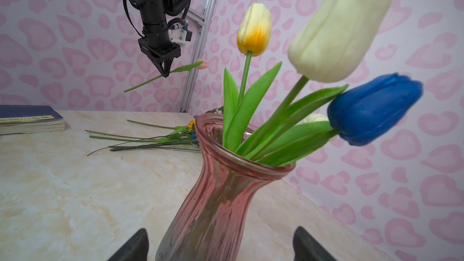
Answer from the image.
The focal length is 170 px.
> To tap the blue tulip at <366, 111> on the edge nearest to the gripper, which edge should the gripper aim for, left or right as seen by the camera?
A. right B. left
B. left
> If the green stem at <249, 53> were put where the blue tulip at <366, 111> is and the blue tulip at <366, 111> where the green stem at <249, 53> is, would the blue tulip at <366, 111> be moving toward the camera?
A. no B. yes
A. no
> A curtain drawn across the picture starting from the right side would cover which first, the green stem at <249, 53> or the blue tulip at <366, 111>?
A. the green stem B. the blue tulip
B. the blue tulip
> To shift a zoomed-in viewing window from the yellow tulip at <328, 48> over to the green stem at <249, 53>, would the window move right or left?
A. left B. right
A. left
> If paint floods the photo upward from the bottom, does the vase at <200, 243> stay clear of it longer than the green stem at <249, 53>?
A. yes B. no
B. no
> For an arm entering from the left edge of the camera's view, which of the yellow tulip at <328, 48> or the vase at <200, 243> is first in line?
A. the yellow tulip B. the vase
B. the vase
